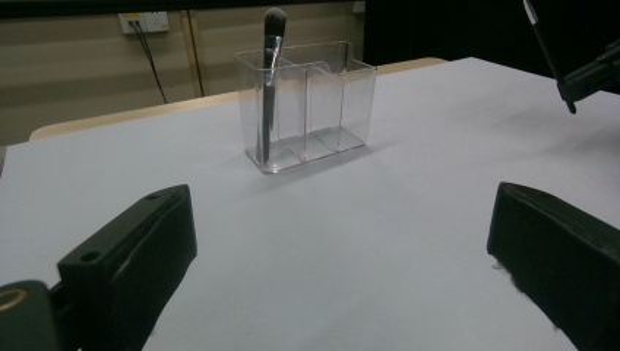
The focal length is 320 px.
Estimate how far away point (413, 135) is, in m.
0.38
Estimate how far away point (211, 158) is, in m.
0.33
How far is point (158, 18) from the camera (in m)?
1.25
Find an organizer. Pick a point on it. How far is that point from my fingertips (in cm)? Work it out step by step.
Where the fingertips would meet: at (339, 193), depth: about 11.2 cm
Organizer: at (322, 82), depth: about 28.1 cm
Forward = object depth - fingertip depth = 28.1 - 11.2 = 16.9 cm
Right of the fingertips: about 0.1 cm
Down from the fingertips: about -8.9 cm
Distance = sqrt(forward^2 + right^2 + down^2) = sqrt(16.9^2 + 0.1^2 + (-8.9)^2) = 19.1 cm
